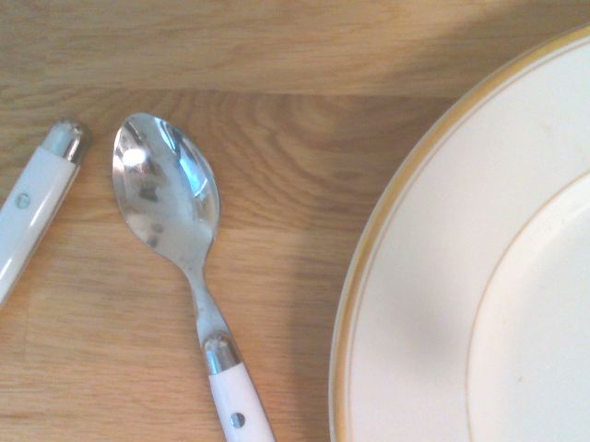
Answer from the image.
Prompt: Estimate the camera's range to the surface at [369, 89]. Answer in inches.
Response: 8.4 inches

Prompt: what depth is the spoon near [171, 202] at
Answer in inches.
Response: 7.8 inches

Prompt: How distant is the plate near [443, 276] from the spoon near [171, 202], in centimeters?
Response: 9.7 centimeters

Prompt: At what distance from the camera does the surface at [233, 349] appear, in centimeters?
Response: 19.8 centimeters

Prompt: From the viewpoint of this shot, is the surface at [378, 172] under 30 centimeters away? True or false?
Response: true

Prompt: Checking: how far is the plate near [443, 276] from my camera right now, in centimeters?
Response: 17.8 centimeters

